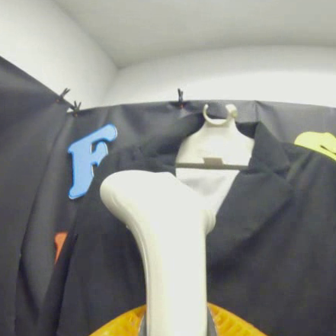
Input: How far is the dark jacket @ (289, 248) from where the picture was taken?
Output: About 238 millimetres.
Input: In terms of distance to the camera, which is greater: the point at (67, 209) or the point at (219, 77)?
Output: The farther one is the point at (219, 77).
Input: Report the depth value at the point at (292, 209).
Output: 266 millimetres.
Input: Check which of the point at (82, 127) and the garment steamer @ (175, 295) is farther from the camera.
Output: Farther: the point at (82, 127)
Input: please estimate depth for the point at (212, 323)
Output: 93 millimetres.
Input: Tell me whether the point at (320, 61) is closer to the camera than the point at (5, 116). True or false?
Output: false
